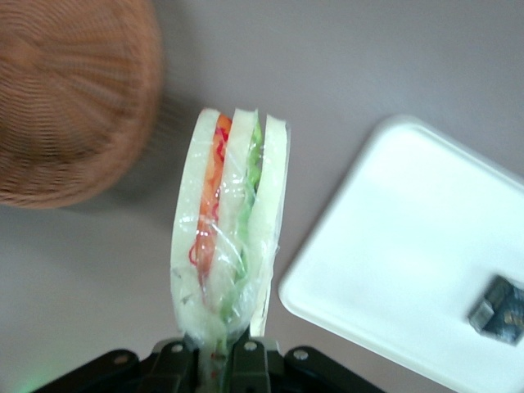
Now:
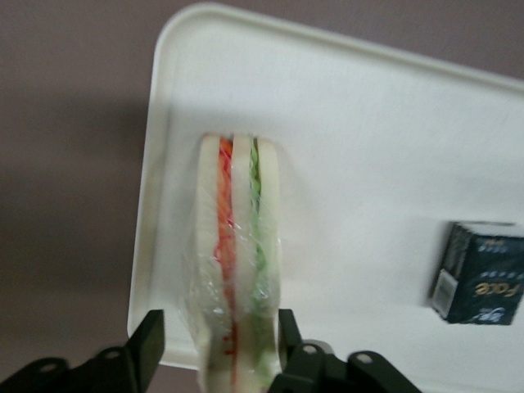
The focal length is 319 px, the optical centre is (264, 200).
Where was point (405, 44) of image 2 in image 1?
[510, 171]
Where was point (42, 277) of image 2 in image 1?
hidden
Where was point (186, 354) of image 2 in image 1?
[306, 312]
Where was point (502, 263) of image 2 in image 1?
out of view
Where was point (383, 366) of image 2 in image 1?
on the gripper
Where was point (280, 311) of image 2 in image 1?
on the gripper
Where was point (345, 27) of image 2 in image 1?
[481, 153]
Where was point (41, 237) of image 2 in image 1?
hidden
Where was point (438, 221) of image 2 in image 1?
[491, 273]
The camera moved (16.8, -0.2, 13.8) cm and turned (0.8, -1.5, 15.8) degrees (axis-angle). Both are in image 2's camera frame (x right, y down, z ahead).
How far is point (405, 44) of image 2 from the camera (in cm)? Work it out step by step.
Match in image 1: (510, 171)
Lens distortion: small
Corrected for the turn = (510, 171) rotated by (-0.8, 1.5, -15.8) degrees = (506, 107)
Shift in x = 506 − 405 = 101 px
Pixels from centre = 506 − 264 = 242 px
Depth = (focal length × move right − pixels from centre × move ahead) / shift = (319 × 16.8 − 242 × 13.8) / 101 = (5359.2 − 3339.6) / 101 = 2019.6 / 101 = 20.0 cm
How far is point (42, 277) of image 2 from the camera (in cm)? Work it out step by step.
Match in image 1: hidden, so can't triangulate
Depth by eye ≈ 24.7 cm
